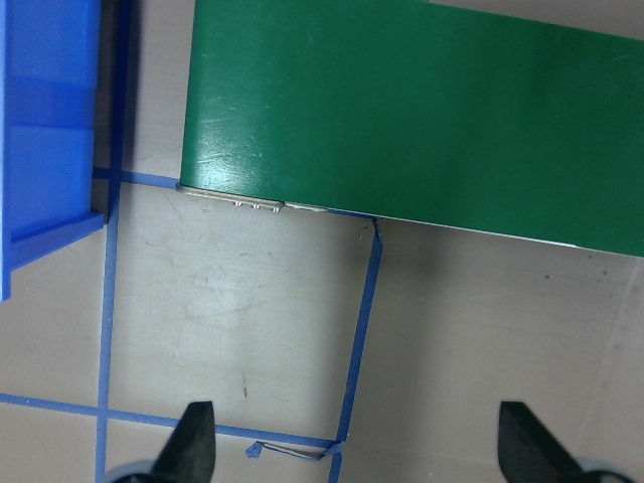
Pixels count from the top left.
Relative to the gripper, how far over to the left or right is the blue plastic bin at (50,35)?
[1] right 20 cm
[2] left 20 cm
2
How far does the hand have to reach forward to get level with the blue plastic bin?
[1] 5 cm
[2] 8 cm
[3] 12 cm
[4] 17 cm
4
